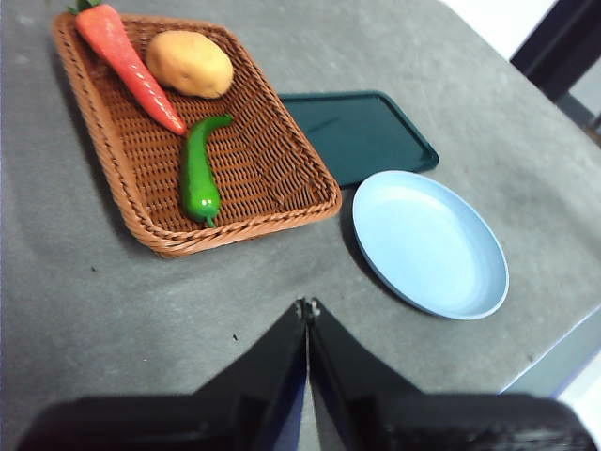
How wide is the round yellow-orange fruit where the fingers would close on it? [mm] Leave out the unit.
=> 63
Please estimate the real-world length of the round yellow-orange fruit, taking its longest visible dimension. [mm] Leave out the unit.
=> 89
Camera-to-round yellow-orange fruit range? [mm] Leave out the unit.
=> 435
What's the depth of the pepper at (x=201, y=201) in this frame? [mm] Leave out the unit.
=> 362
